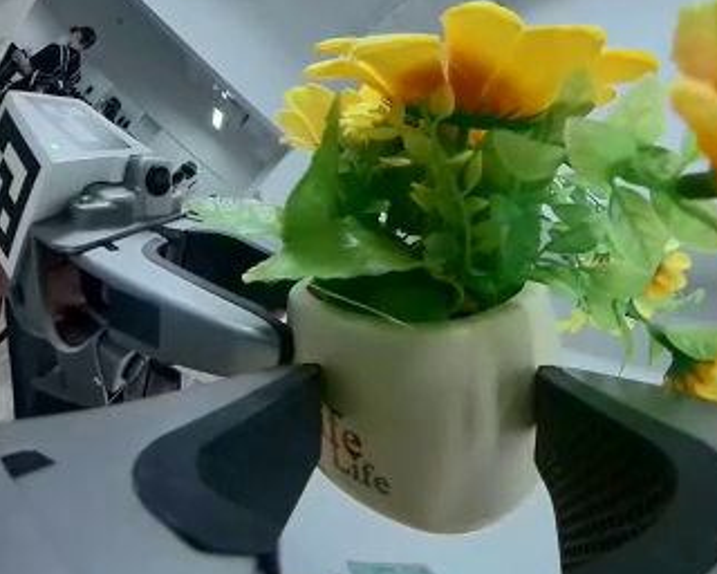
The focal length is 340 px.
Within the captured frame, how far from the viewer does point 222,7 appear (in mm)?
2256

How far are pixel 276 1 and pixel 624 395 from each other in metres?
3.576

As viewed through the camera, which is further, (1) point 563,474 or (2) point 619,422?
(1) point 563,474

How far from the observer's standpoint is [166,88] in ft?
17.239

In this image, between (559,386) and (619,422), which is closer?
(619,422)

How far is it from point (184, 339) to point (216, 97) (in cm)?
682.3

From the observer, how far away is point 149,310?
127 mm

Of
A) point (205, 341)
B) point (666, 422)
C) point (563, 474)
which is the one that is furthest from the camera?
point (205, 341)

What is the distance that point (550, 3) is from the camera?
0.958 m

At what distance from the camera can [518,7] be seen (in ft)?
4.029

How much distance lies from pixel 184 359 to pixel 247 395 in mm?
70

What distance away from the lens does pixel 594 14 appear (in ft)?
2.145

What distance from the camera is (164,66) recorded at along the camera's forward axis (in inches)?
196.74

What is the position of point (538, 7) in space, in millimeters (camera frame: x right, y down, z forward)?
(763, -1206, 1016)

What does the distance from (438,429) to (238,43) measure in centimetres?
330.1

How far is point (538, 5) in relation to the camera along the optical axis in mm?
1032

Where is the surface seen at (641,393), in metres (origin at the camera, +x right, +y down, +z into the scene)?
(0.061, 0.028, 0.061)

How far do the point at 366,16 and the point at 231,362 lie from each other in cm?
321.9

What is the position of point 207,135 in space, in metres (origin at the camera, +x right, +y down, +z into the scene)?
(-2.986, -2.712, 5.944)

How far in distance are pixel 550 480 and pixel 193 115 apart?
720.3 centimetres

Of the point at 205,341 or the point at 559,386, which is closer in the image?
the point at 559,386

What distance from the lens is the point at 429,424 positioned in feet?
0.311

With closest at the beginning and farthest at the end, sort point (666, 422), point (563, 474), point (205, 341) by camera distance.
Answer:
point (666, 422), point (563, 474), point (205, 341)
